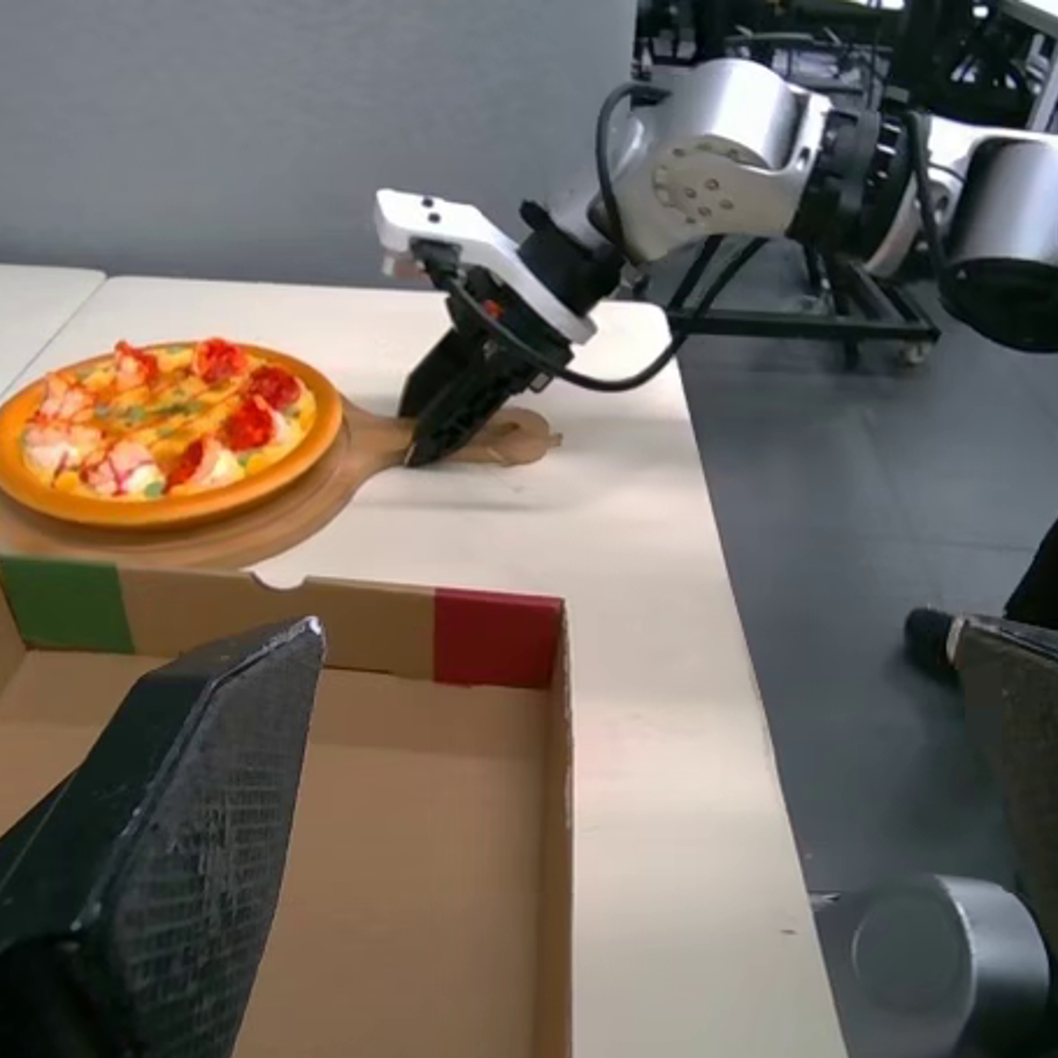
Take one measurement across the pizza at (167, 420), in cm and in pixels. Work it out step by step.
True size ≈ 13.0 cm
Endpoints: (21, 427), (316, 413)
Size in pixels = √((316 − 21)² + (427 − 413)²) = 295 px
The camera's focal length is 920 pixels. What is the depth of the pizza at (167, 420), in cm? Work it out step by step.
Depth = focal length × true size ÷ size in pixels = 920 × 13.0 ÷ 295 = 40.5 cm
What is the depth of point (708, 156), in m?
0.364
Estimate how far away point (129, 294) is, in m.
0.597
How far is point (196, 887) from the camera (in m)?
0.067
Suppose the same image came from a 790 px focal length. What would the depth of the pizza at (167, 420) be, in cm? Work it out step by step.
Depth = focal length × true size ÷ size in pixels = 790 × 13.0 ÷ 295 = 34.8 cm
